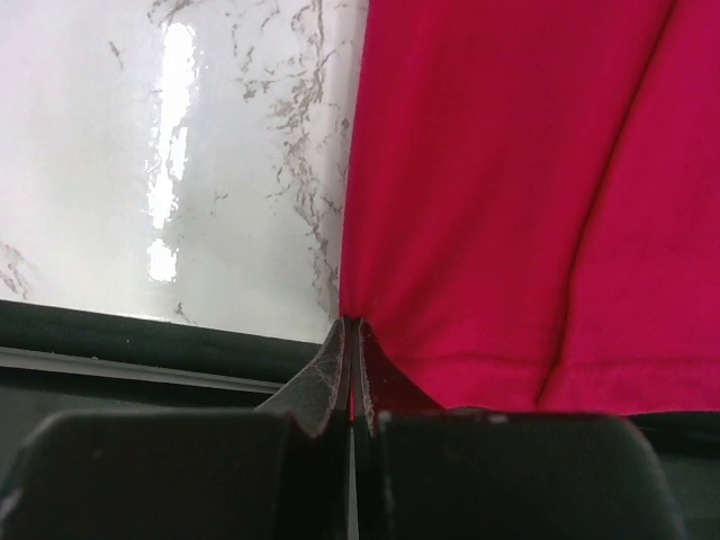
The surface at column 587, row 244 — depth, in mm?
146

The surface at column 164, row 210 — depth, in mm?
134

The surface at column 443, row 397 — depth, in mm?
162

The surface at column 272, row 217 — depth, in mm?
139

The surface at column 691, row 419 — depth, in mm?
194

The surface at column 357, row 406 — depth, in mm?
81

